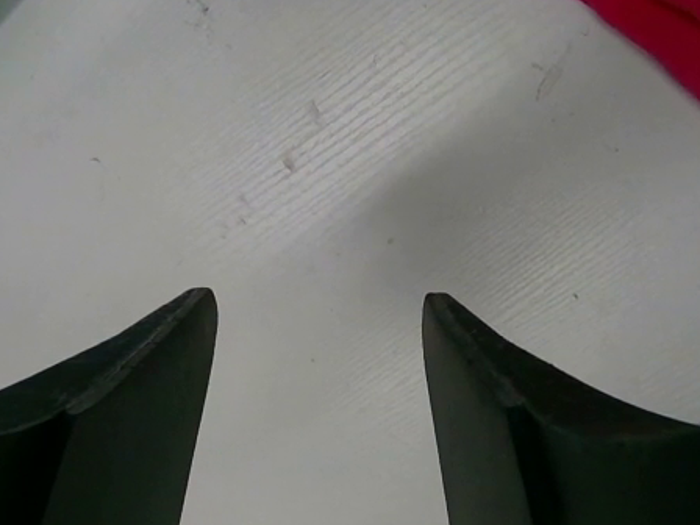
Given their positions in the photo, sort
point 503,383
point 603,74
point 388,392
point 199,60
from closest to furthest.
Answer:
1. point 503,383
2. point 603,74
3. point 199,60
4. point 388,392

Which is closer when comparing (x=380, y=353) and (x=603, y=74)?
(x=603, y=74)

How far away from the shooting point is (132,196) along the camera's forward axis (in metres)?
0.31

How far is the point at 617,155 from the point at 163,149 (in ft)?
0.72

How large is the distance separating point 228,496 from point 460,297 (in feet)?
0.56

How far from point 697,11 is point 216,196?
22.8 cm

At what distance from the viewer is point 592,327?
0.30m

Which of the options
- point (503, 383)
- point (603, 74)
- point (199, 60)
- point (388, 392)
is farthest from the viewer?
point (388, 392)

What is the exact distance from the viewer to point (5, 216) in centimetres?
32.5

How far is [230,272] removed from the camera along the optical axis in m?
0.32

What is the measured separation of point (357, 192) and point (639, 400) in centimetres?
17.2

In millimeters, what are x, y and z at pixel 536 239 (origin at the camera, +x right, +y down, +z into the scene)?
(89, -11, 293)

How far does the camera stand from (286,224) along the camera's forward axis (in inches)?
12.06

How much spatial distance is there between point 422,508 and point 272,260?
0.506 feet

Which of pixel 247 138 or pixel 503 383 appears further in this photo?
pixel 247 138

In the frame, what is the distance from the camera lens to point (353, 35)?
11.12 inches

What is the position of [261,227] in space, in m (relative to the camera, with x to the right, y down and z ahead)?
(-0.045, -0.018, 0.308)

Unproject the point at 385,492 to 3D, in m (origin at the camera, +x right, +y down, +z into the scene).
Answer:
(0.019, 0.122, 0.331)

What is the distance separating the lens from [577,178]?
0.28 metres

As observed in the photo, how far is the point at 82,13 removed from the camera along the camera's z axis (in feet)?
0.97

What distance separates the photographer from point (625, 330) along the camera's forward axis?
297 mm

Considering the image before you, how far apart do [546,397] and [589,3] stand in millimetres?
232
